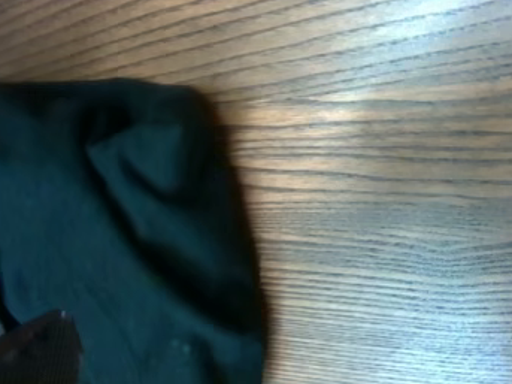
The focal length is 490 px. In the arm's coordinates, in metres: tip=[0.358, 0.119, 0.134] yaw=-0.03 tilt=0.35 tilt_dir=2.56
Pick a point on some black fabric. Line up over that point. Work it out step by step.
Black fabric: pixel (38, 197)
Going straight down, the gripper lands at: (396, 163)
Gap right in the image ~ -0.178 m
Gap up in the image ~ -0.024 m
Image right, in the arm's axes = (cos(yaw), sin(yaw)) = (cos(-0.03), sin(-0.03)) = (1.000, -0.030)
Image up, in the arm's axes = (-sin(yaw), cos(yaw)) = (0.030, 1.000)
Move = gap right * image right + gap up * image up = -0.178 * (1.000, -0.030) + (-0.024) * (0.030, 1.000) = (-0.179, -0.019) m
Goal = tip + move = (0.358, 0.119) + (-0.179, -0.019) = (0.179, 0.100) m
Length of the move = sqrt((-0.179)**2 + (-0.019)**2) = 0.180 m
Already lined up (within 0.02 m)? 0.180 >= 0.02, so no
